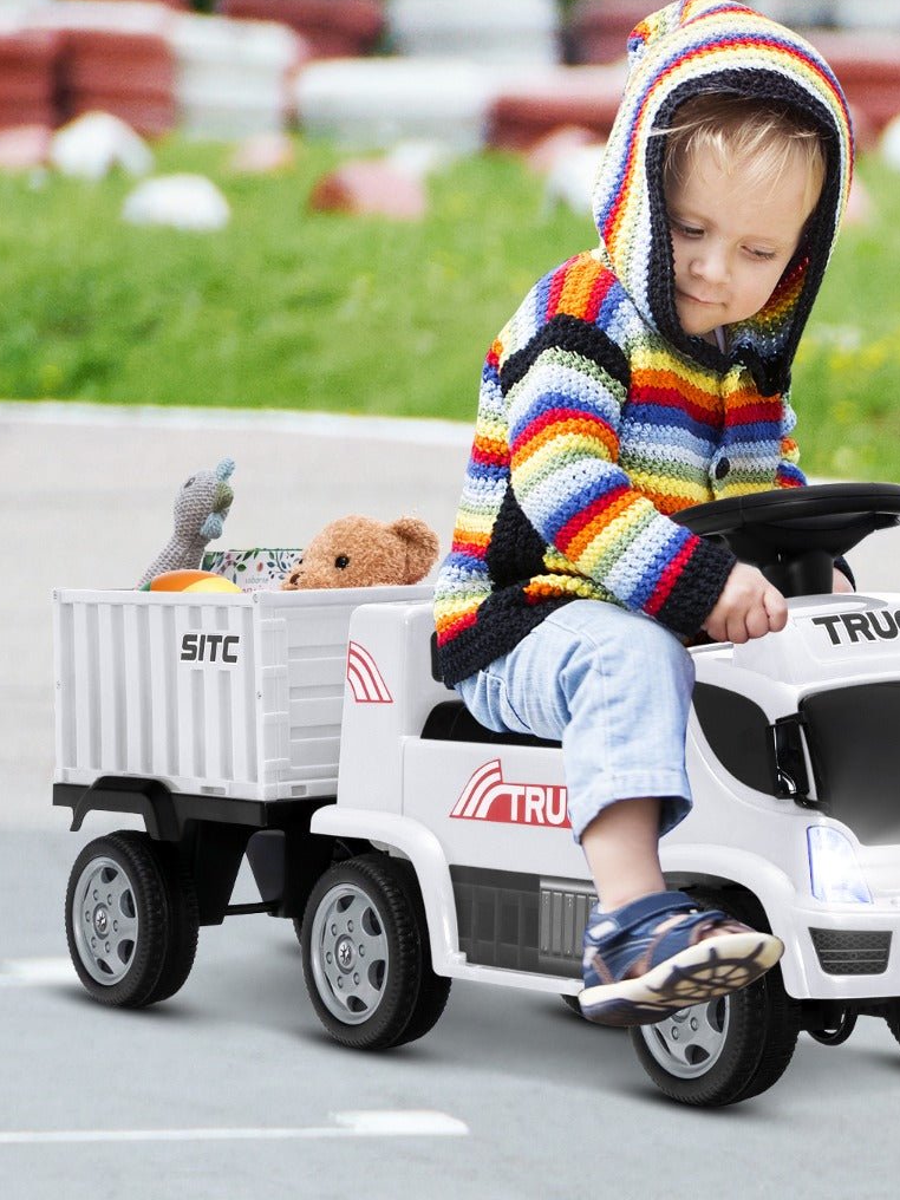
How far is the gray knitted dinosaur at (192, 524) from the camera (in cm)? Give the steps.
Edges: (232, 460), (139, 588)
Actual size ≈ 33.5 cm
Apparent size = √((232 - 139)² + (588 - 460)²) = 158 px
Focal length ≈ 2740 px
Distance from the camera = focal length · actual size / apparent size = 2740 · 33.5 / 158 = 580.9 cm
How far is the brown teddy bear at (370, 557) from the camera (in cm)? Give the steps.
Edges: (298, 559), (439, 555)
Actual size ≈ 27.8 cm
Apparent size = √((439 - 298)² + (559 - 555)²) = 141 px
Distance from the camera = focal length · actual size / apparent size = 2740 · 27.8 / 141 = 540.2 cm
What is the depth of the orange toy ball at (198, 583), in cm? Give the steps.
Edges: (143, 587), (240, 588)
Actual size ≈ 19.6 cm
Apparent size = √((240 - 143)² + (588 - 587)²) = 97 px
Distance from the camera = focal length · actual size / apparent size = 2740 · 19.6 / 97 = 553.6 cm
